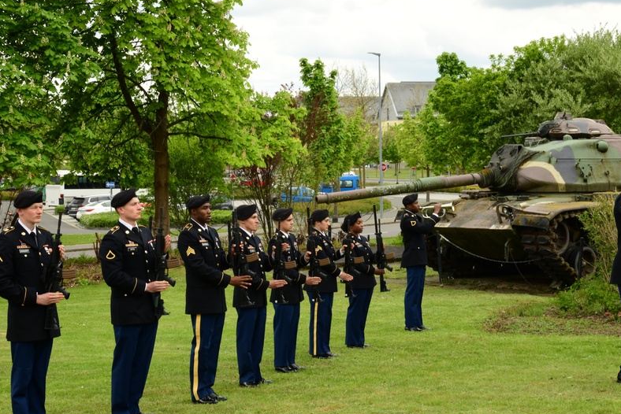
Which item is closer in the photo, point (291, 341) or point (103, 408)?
point (103, 408)

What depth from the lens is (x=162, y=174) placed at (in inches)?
979

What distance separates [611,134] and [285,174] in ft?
40.3

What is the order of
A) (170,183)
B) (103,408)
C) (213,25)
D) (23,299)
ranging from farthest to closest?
(170,183) > (213,25) > (103,408) > (23,299)

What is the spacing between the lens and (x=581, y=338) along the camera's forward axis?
1290 centimetres

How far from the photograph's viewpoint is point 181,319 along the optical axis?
16.5 m

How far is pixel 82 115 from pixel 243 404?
17.0 m

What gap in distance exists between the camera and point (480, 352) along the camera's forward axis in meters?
12.0

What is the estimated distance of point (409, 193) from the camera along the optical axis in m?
19.3

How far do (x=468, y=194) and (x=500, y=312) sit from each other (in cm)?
574

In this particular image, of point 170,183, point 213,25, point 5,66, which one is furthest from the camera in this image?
point 170,183

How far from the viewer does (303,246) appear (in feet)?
95.5

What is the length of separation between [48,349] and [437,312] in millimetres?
9666

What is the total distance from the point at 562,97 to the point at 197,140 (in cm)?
1267

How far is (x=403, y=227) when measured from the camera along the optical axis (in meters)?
14.8

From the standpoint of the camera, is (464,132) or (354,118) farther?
(354,118)

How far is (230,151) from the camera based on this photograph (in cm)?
2475

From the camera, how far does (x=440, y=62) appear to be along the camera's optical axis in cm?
4183

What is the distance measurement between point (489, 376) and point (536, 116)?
23305mm

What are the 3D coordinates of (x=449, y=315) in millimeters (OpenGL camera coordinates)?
(2378, -1853, -16081)

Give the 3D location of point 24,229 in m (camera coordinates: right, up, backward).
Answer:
(-2.32, -0.18, -7.73)

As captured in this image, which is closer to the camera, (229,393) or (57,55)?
(229,393)

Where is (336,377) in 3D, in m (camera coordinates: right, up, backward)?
(0.29, -1.91, -10.53)
